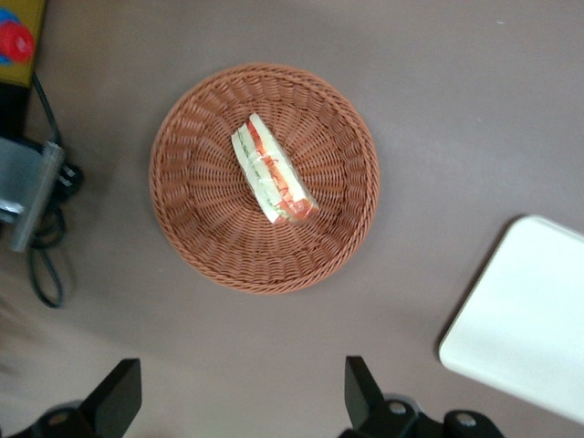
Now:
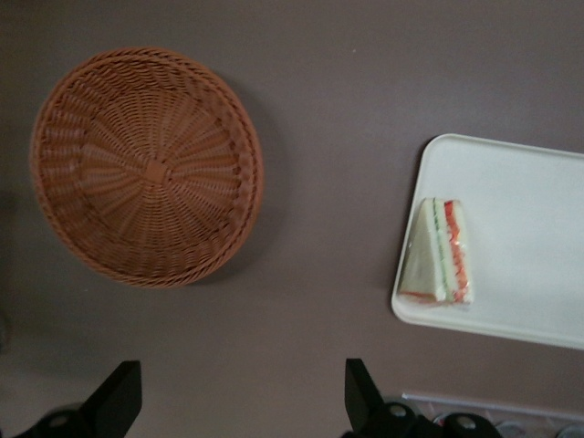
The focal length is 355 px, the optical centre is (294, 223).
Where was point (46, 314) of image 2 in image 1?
[115, 283]
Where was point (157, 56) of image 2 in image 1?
[309, 82]
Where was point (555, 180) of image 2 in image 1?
out of view
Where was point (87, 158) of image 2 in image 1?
[200, 150]
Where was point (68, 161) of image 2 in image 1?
[184, 149]
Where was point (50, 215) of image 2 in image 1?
[159, 200]
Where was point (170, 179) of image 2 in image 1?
hidden
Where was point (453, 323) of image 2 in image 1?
[484, 376]
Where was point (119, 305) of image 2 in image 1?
[188, 291]
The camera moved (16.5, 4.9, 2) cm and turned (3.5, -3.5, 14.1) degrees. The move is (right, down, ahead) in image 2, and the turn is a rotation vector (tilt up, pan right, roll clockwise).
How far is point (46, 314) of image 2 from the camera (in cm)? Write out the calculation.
Same point in image 1: (115, 283)
Lens distortion: small
With the camera's turn undone = (115, 283) rotated by (-3.5, 3.5, -14.1) degrees = (161, 342)
Disparity in x = 161 - 46 = 115 px
Pixels from centre = 161 - 294 = -133 px
Depth = (focal length * move right - pixels from centre * move ahead) / disparity = (355 * 16.5 - (-133) * 2) / 115 = (5857.5 - (-266)) / 115 = 6123.5 / 115 = 53.2 cm
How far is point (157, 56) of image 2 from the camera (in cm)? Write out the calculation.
Same point in image 1: (309, 82)
Lens distortion: small
With the camera's turn undone = (309, 82) rotated by (-3.5, 3.5, -14.1) degrees = (298, 104)
Disparity in x = 298 - 157 = 141 px
Pixels from centre = 298 - 294 = 4 px
Depth = (focal length * move right - pixels from centre * move ahead) / disparity = (355 * 16.5 - 4 * 2) / 141 = (5857.5 - 8) / 141 = 5849.5 / 141 = 41.5 cm
